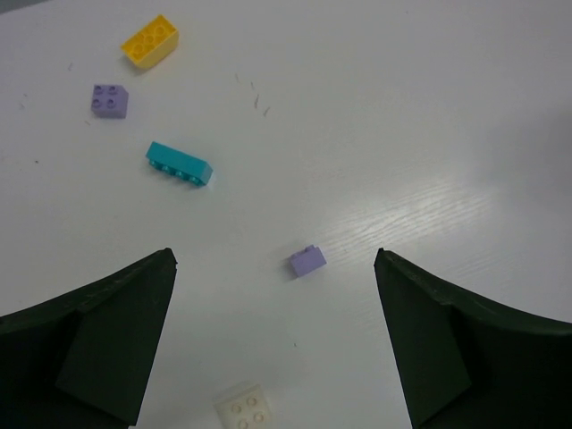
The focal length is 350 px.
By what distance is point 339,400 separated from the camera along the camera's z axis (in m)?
0.35

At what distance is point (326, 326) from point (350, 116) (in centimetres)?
23.6

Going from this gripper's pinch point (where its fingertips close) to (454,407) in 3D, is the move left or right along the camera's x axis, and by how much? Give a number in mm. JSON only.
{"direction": "right", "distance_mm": 46}

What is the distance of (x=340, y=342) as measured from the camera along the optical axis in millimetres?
362

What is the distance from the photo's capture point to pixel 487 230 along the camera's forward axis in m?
0.38

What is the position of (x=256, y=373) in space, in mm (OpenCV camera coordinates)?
(-33, 162, 356)

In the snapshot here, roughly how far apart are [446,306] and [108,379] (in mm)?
91

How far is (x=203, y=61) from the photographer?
41.9cm

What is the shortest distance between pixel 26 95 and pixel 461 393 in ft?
1.70

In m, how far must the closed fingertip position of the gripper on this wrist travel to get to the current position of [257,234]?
0.23

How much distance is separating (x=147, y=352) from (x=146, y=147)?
327mm

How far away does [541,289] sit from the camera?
1.217ft

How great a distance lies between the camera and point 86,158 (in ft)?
1.30

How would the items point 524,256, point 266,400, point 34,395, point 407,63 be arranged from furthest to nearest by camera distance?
point 407,63
point 524,256
point 266,400
point 34,395

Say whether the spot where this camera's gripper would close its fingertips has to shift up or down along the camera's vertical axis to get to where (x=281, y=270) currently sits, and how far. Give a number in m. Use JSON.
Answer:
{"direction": "down", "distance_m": 0.041}

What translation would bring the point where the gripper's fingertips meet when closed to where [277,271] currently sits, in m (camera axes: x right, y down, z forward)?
(-0.006, 0.042, 0.226)

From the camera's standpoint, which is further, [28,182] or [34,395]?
[28,182]

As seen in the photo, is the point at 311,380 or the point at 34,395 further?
the point at 311,380

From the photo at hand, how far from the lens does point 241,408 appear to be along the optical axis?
33.4cm

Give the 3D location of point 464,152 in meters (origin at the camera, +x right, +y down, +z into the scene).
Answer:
(0.200, -0.072, 0.398)

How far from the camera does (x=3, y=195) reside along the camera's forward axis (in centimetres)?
38.9

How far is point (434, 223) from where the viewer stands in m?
0.38

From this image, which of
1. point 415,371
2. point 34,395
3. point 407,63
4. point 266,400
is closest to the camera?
point 34,395

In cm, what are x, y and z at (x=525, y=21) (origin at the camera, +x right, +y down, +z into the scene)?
(29.1, -23.9, 42.8)

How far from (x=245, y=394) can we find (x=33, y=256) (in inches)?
10.71
